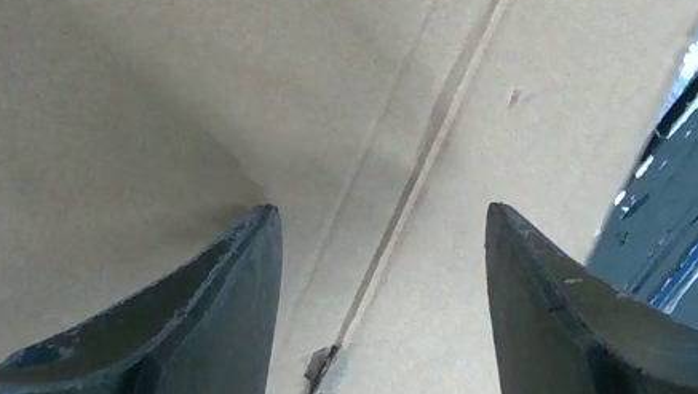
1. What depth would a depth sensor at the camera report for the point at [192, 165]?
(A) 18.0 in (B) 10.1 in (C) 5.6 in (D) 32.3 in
C
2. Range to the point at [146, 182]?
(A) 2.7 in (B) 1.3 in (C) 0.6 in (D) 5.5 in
D
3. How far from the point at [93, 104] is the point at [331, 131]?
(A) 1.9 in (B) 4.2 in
A
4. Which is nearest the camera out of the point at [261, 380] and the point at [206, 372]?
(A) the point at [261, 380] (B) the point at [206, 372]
B
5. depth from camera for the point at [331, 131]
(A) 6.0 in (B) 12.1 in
A
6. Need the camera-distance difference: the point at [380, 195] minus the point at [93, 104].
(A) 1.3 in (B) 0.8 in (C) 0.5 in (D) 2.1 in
A
